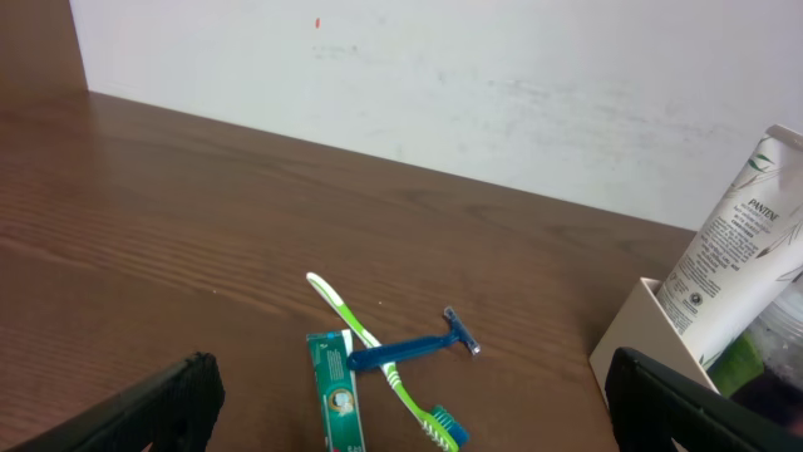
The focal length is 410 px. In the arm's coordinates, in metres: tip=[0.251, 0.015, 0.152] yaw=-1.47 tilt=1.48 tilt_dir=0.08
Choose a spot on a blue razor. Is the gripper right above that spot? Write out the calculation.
Blue razor: pixel (369, 358)
Where the gripper would land: below the image
Offset right in the image ≈ 0.007 m
Offset up in the image ≈ 0.132 m
Image right, in the arm's axes = (cos(yaw), sin(yaw)) = (cos(-1.47), sin(-1.47)) = (0.101, -0.995)
Image up, in the arm's axes = (-sin(yaw), cos(yaw)) = (0.995, 0.101)
Move = offset right · image right + offset up · image up = 0.007 · (0.101, -0.995) + 0.132 · (0.995, 0.101) = (0.132, 0.006) m
New position = tip + move = (0.251, 0.015) + (0.132, 0.006) = (0.383, 0.021) m
Length of the move = √(0.132² + 0.006²) = 0.132 m
Lined up (within 0.02 m)? 0.132 ≥ 0.02, so no
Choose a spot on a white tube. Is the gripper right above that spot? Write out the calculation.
White tube: pixel (740, 264)
Where the gripper would land: below the image
Offset right in the image ≈ 0.211 m
Offset up in the image ≈ 0.130 m
Image right, in the arm's axes = (cos(yaw), sin(yaw)) = (cos(-1.47), sin(-1.47)) = (0.101, -0.995)
Image up, in the arm's axes = (-sin(yaw), cos(yaw)) = (0.995, 0.101)
Move = offset right · image right + offset up · image up = 0.211 · (0.101, -0.995) + 0.130 · (0.995, 0.101) = (0.151, -0.197) m
New position = tip + move = (0.251, 0.015) + (0.151, -0.197) = (0.402, -0.182) m
Length of the move = √(0.151² + (-0.197)²) = 0.248 m
Lined up (within 0.02 m)? 0.248 ≥ 0.02, so no
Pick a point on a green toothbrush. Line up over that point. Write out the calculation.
Green toothbrush: pixel (436, 421)
Where the gripper would land: below the image
Offset right in the image ≈ 0.055 m
Offset up in the image ≈ 0.093 m
Image right, in the arm's axes = (cos(yaw), sin(yaw)) = (cos(-1.47), sin(-1.47)) = (0.101, -0.995)
Image up, in the arm's axes = (-sin(yaw), cos(yaw)) = (0.995, 0.101)
Move = offset right · image right + offset up · image up = 0.055 · (0.101, -0.995) + 0.093 · (0.995, 0.101) = (0.098, -0.045) m
New position = tip + move = (0.251, 0.015) + (0.098, -0.045) = (0.349, -0.030) m
Length of the move = √(0.098² + (-0.045)²) = 0.108 m
Lined up before the move (within 0.02 m)? 0.108 ≥ 0.02, so no
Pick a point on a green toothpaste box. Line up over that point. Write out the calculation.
Green toothpaste box: pixel (330, 345)
Where the gripper would land: below the image
Offset right in the image ≈ -0.021 m
Offset up in the image ≈ 0.141 m
Image right, in the arm's axes = (cos(yaw), sin(yaw)) = (cos(-1.47), sin(-1.47)) = (0.101, -0.995)
Image up, in the arm's axes = (-sin(yaw), cos(yaw)) = (0.995, 0.101)
Move = offset right · image right + offset up · image up = -0.021 · (0.101, -0.995) + 0.141 · (0.995, 0.101) = (0.138, 0.035) m
New position = tip + move = (0.251, 0.015) + (0.138, 0.035) = (0.389, 0.050) m
Length of the move = √(0.138² + 0.035²) = 0.142 m
Lined up before the move (within 0.02 m)? 0.142 ≥ 0.02, so no
